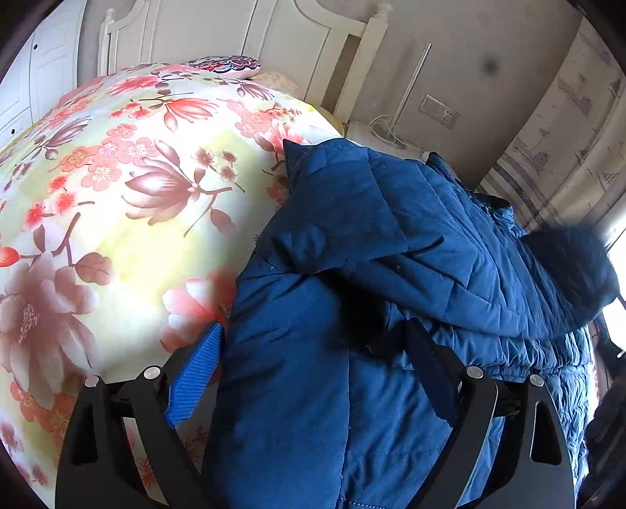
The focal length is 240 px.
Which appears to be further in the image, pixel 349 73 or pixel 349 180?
pixel 349 73

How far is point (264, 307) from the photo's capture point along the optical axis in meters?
0.105

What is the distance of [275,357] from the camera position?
0.311 ft

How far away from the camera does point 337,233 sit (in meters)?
0.112

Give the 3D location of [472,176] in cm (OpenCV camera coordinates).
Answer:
(78.2, -41.6, 94.5)

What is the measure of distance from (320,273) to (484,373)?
8.5 cm

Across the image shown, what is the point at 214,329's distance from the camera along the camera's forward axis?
10.1 cm

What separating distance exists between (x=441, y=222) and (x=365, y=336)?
69 mm

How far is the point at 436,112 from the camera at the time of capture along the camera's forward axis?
790 millimetres

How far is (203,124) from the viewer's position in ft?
0.553

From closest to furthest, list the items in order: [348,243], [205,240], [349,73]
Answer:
1. [348,243]
2. [205,240]
3. [349,73]

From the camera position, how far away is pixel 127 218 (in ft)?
0.342

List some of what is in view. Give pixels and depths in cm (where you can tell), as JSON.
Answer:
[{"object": "white headboard", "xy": [243, 31]}, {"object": "cord", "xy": [392, 130]}, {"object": "wall socket", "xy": [438, 111], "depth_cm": 78.1}, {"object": "dark fur-trimmed hood", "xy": [571, 273]}, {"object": "floral bedspread", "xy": [129, 165], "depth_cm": 11.3}, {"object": "patterned pillow", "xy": [223, 65], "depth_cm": 54.5}]

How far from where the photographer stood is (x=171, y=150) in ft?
0.455

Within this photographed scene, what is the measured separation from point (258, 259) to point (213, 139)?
126mm

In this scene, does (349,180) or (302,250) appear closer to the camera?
(302,250)

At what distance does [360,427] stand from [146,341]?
109 millimetres

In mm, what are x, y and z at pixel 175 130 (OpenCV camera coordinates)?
(-108, -103, 147)
